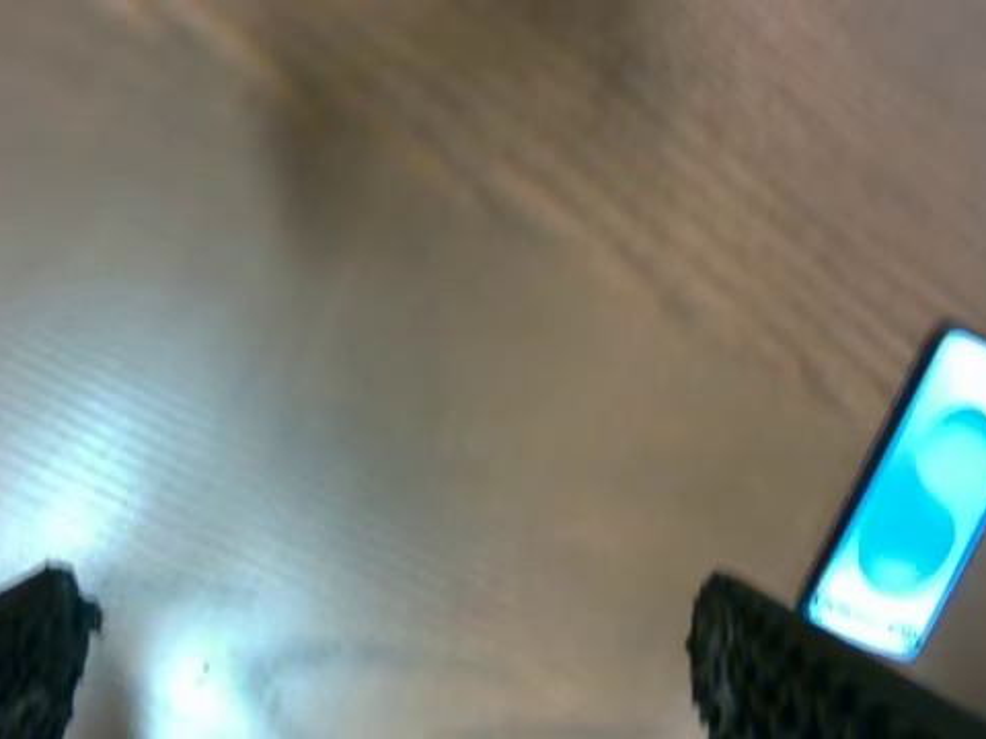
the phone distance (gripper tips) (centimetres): 34.6
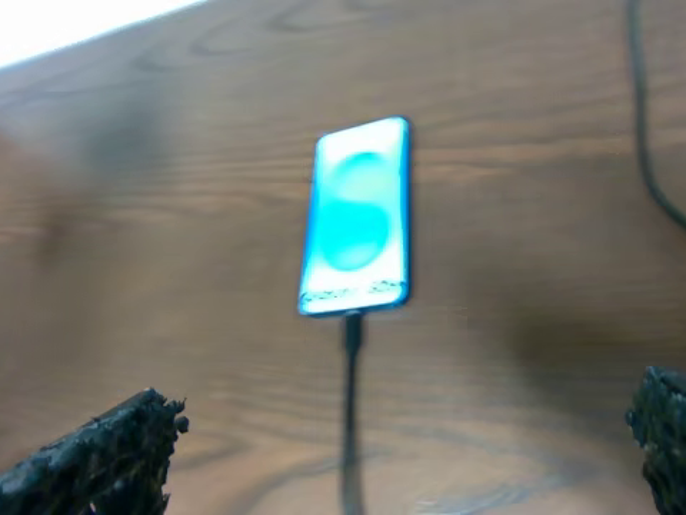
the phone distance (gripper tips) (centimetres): 22.5
